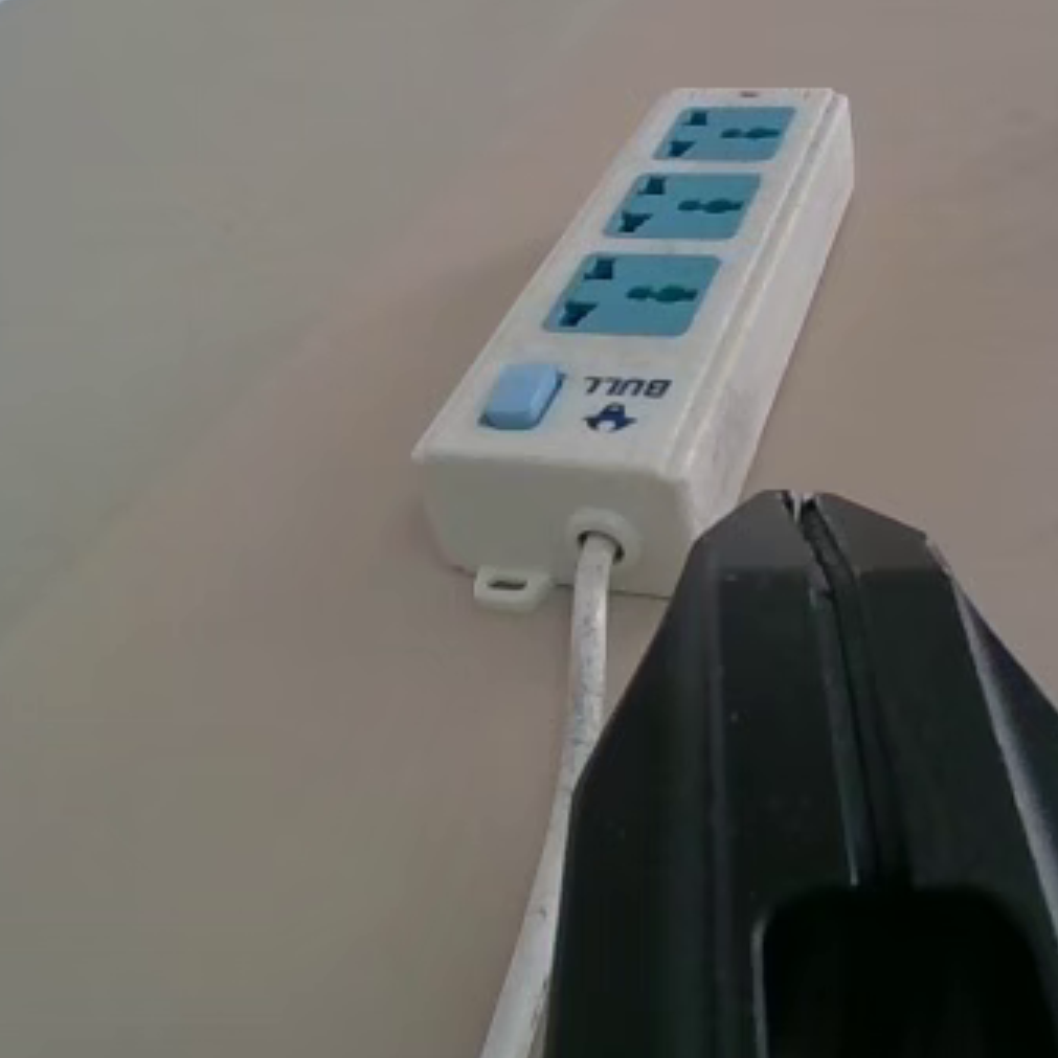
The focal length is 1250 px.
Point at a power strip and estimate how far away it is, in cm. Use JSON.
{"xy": [607, 415], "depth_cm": 23.2}
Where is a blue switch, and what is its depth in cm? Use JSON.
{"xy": [525, 390], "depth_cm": 23.6}
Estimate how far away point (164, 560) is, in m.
0.276
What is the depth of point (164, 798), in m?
0.224
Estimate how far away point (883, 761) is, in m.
0.064
